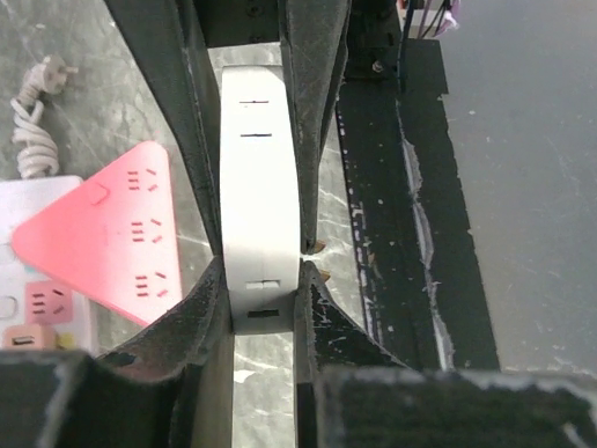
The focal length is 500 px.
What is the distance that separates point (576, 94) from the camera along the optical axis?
1.816ft

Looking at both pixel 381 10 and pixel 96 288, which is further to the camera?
pixel 381 10

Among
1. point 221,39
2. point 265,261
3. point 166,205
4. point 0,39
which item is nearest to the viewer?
point 265,261

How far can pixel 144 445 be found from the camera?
0.037m

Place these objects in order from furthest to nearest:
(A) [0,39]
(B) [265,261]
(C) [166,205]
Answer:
(A) [0,39]
(C) [166,205]
(B) [265,261]

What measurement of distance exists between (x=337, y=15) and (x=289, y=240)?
2.25 inches

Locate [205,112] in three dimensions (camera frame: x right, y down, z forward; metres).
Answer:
(-0.025, -0.030, 0.132)

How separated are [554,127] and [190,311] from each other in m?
0.542

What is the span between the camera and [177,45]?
0.392 feet

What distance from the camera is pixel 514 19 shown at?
568 mm

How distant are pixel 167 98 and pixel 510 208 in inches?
17.60

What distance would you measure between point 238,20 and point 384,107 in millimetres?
359

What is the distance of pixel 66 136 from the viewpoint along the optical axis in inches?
17.60

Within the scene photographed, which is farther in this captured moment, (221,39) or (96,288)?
(96,288)

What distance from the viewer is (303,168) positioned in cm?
13.9

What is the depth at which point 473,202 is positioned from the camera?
49.4 centimetres

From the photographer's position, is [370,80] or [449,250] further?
[370,80]

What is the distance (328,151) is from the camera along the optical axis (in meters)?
0.484

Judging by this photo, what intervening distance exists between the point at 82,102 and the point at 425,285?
1.180 feet

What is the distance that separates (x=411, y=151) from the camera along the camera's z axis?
49.6cm

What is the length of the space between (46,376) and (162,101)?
0.103 meters

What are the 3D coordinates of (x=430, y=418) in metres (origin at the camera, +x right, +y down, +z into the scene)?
(0.009, 0.013, 0.033)

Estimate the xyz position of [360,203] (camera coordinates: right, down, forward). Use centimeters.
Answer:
(5.9, -2.0, 47.6)
